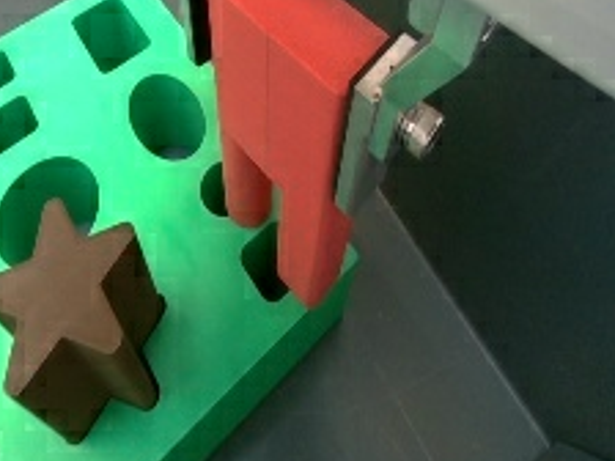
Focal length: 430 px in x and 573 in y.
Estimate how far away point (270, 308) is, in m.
0.19
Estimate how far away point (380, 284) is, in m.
0.25
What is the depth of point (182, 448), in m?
0.17
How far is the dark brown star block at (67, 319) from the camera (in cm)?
14.4
